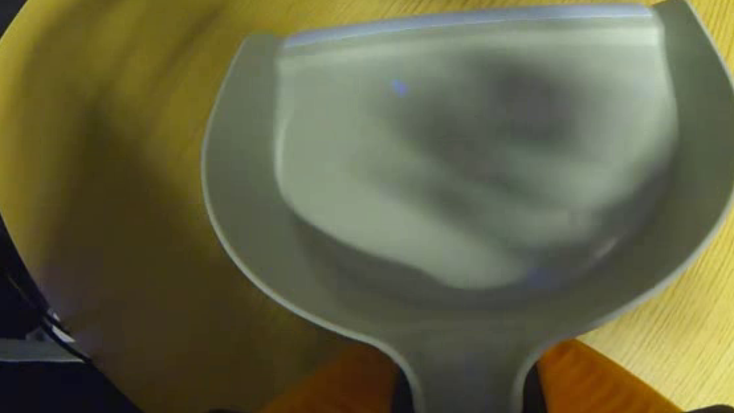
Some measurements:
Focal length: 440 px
Prompt: Verify: the dustpan at [473, 156] has smaller depth from the camera than the surface at [529, 404].
Response: no

Prompt: the surface at [252, 105] vs the surface at [407, 346], which is further away
Response: the surface at [252, 105]

Prompt: Please compute the straight-line distance between the surface at [529, 404] and the dustpan at [473, 156]. Roughly is fine.
Response: approximately 103 mm

Prompt: Need depth of the surface at [107, 164] from the camera. Roughly is fine.
Response: approximately 245 mm

Prompt: How much distance separates the camera from the surface at [371, 41]? Roughly is fine.
Response: approximately 169 mm

Prompt: Nearer to camera: the surface at [323, 72], or the surface at [416, 313]?
Response: the surface at [416, 313]

Prompt: In the actual world, the surface at [371, 41] is how far from the surface at [407, 346]? Roughly is fine.
Response: approximately 136 mm

